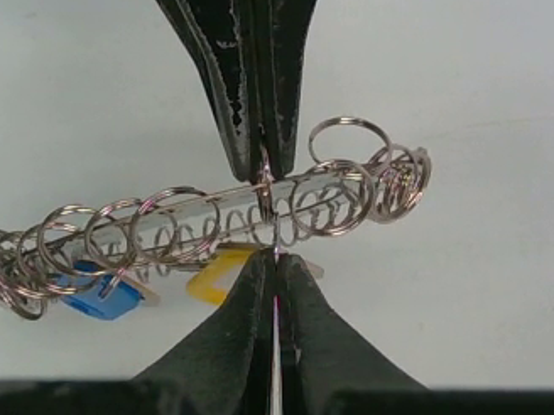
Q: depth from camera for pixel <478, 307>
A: 48.3 cm
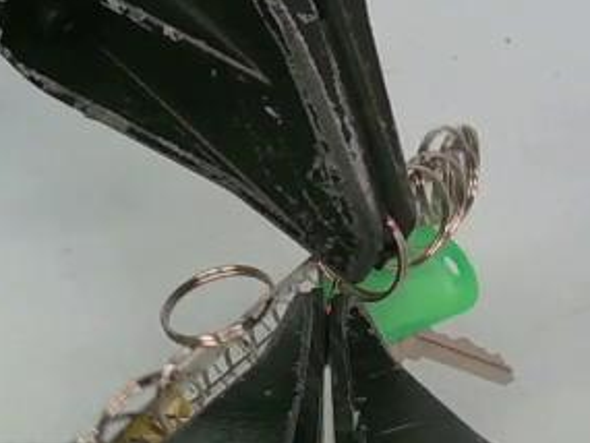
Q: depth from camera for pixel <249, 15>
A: 13.3 cm
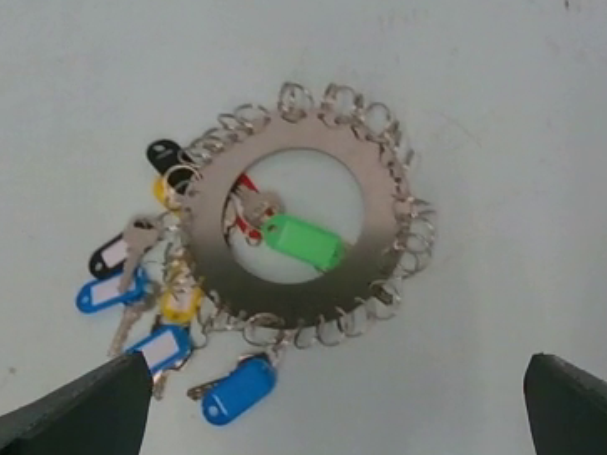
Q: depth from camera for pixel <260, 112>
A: 42.5 cm
